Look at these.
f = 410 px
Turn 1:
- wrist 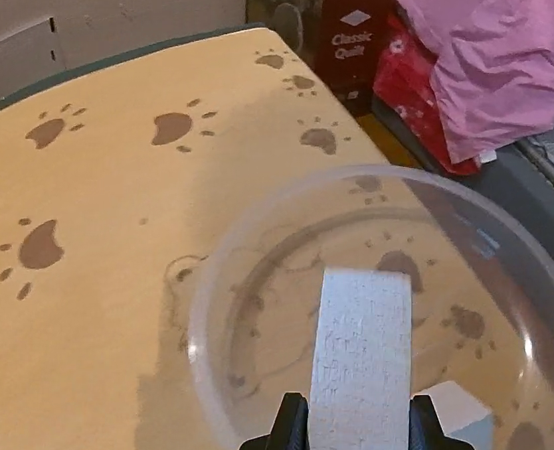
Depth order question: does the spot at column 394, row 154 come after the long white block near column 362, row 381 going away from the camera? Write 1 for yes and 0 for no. 1
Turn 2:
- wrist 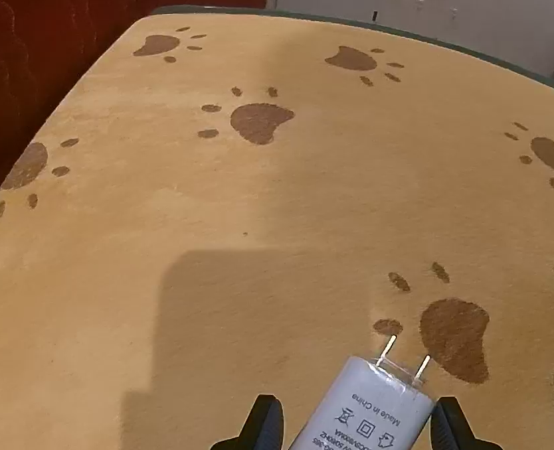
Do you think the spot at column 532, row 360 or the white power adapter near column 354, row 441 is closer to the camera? The white power adapter near column 354, row 441, I think.
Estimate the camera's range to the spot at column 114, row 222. Depth: 8.1 inches.
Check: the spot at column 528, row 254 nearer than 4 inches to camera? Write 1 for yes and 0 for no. 0
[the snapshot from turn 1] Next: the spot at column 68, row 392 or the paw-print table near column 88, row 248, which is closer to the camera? The spot at column 68, row 392 is in front.
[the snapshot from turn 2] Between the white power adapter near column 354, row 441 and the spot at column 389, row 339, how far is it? Roughly 3.1 inches.
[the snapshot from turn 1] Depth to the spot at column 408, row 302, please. The camera is 4.8 inches from the spot at column 408, row 302.
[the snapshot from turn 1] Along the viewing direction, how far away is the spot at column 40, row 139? Around 13.2 inches.
